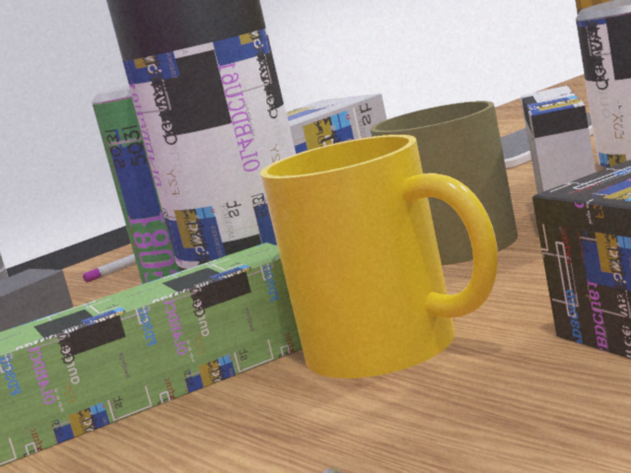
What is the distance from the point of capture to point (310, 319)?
1.429 feet

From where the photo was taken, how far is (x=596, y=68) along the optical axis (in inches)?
25.77

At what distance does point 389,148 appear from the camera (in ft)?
1.515

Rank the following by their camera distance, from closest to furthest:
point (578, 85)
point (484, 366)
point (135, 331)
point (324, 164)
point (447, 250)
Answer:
point (484, 366), point (135, 331), point (324, 164), point (447, 250), point (578, 85)

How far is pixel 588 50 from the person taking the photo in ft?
2.158

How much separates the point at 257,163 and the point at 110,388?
134 mm

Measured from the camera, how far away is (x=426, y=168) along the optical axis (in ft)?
1.796

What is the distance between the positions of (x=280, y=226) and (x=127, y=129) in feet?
0.524

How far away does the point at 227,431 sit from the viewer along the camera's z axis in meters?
0.408

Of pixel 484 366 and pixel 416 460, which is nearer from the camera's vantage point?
pixel 416 460

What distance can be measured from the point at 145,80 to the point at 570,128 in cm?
22.6

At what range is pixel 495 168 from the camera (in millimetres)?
558

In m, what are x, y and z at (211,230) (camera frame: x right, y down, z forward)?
(-0.052, -0.003, 0.501)

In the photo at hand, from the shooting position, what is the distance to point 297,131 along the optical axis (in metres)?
0.731

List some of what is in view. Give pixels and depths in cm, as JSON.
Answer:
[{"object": "mug", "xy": [372, 254], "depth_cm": 41.6}]

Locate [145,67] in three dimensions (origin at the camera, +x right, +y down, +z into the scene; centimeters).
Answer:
(-8.3, -8.3, 48.7)

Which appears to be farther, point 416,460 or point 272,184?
point 272,184

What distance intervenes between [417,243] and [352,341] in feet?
0.165
